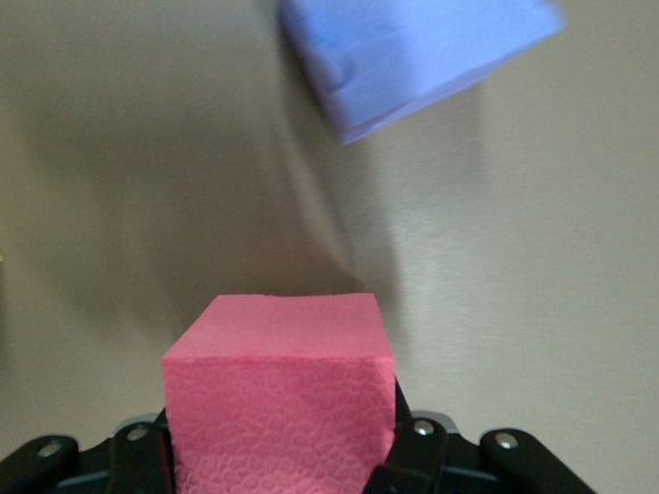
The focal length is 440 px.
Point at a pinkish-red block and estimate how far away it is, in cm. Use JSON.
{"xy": [280, 383], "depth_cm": 11.5}
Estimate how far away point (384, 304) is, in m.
0.176
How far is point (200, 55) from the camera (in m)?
0.165
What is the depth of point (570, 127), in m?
0.168
